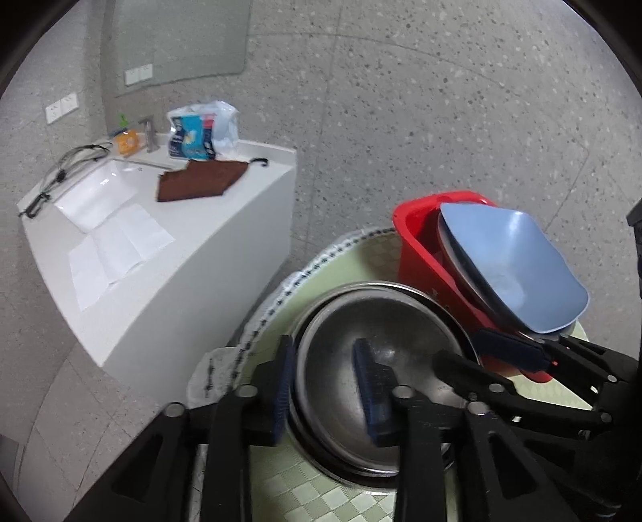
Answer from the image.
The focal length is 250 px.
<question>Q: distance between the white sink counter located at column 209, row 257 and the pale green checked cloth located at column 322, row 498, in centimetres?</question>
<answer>43.4 cm</answer>
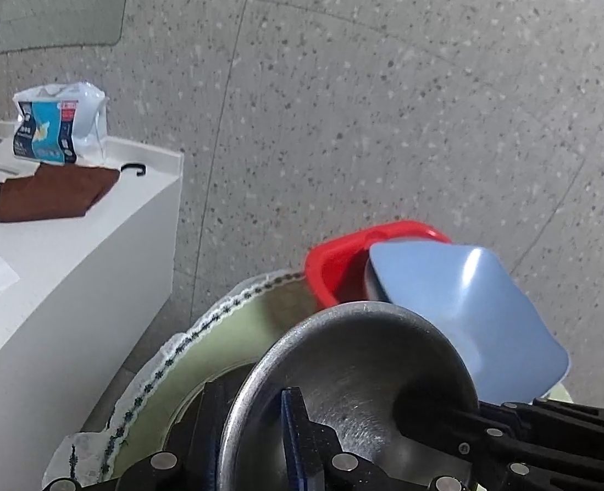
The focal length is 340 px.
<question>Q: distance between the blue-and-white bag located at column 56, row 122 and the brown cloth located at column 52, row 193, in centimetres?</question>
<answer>16.1 cm</answer>
